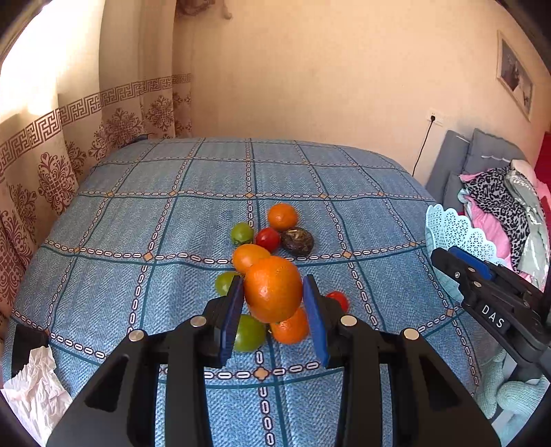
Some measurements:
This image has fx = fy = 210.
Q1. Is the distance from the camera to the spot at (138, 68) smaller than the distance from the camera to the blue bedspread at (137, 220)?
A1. No

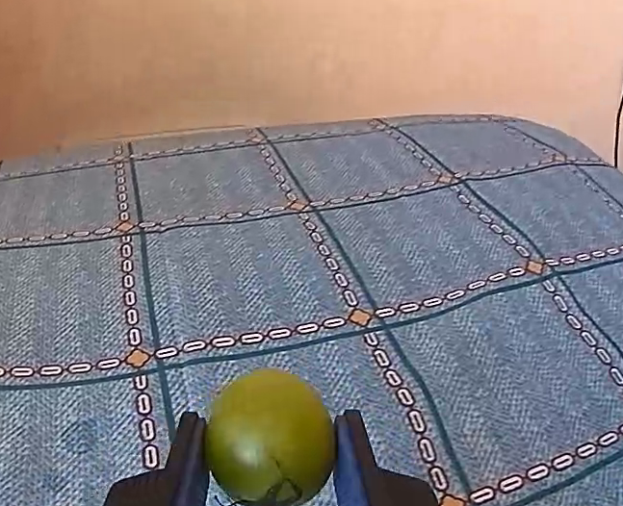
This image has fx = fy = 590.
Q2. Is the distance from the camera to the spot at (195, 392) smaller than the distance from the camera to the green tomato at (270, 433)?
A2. No

